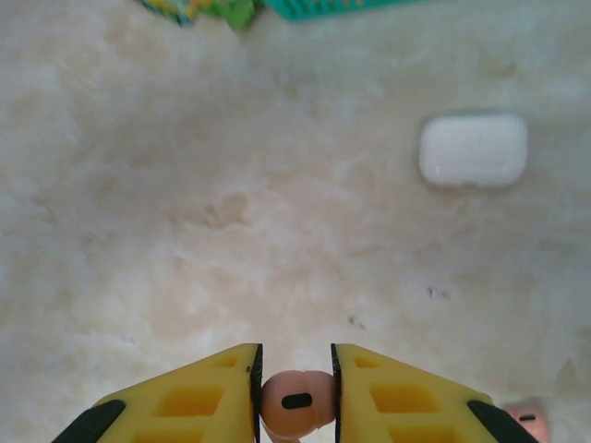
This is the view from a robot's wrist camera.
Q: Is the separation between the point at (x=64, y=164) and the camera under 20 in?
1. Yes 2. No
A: 1
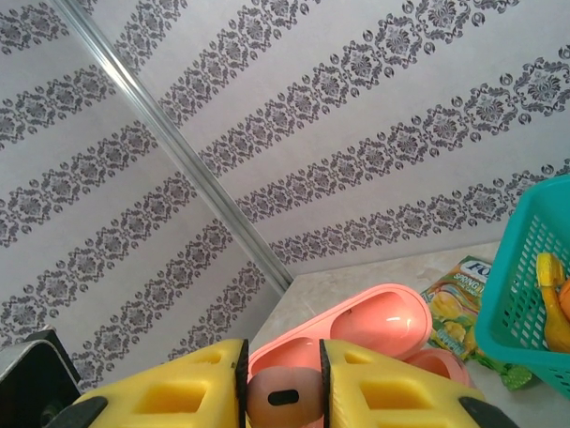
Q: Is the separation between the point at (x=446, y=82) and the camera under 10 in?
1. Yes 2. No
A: 2
